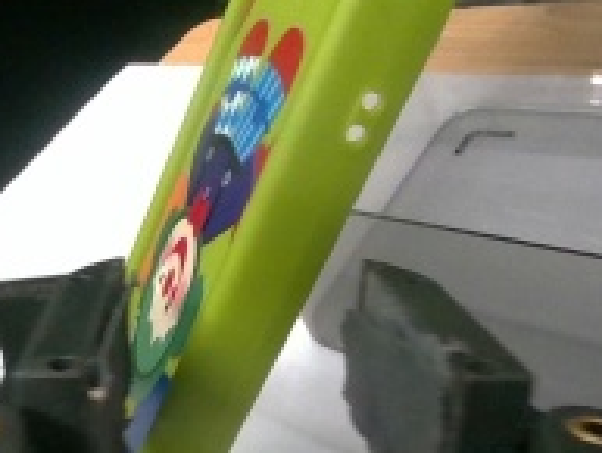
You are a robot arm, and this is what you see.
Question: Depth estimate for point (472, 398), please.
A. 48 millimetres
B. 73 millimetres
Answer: B

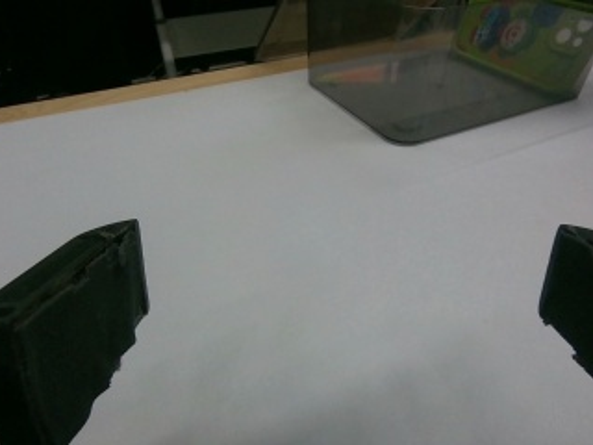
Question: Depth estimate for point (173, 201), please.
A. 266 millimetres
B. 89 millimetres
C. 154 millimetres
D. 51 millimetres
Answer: A

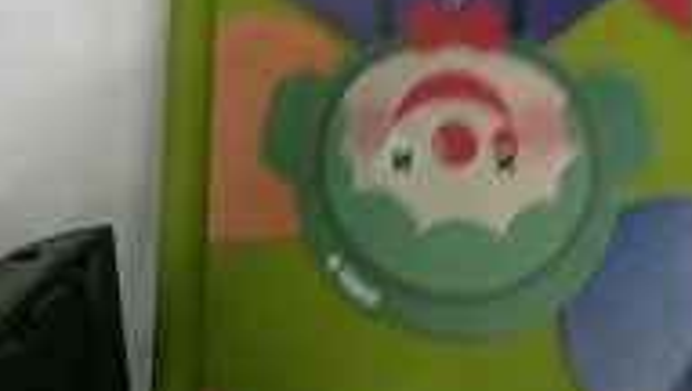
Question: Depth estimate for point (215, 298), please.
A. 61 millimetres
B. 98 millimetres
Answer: B

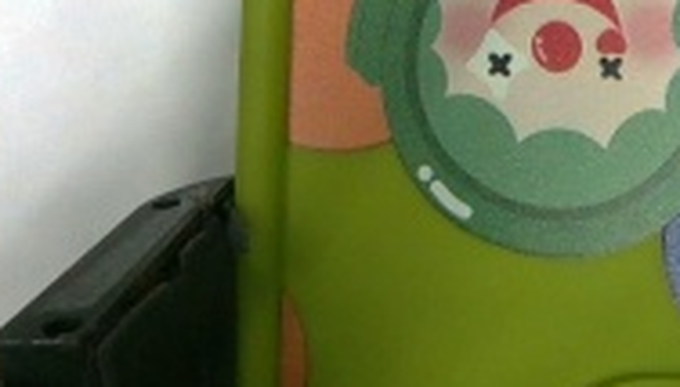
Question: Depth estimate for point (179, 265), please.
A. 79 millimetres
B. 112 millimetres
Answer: A

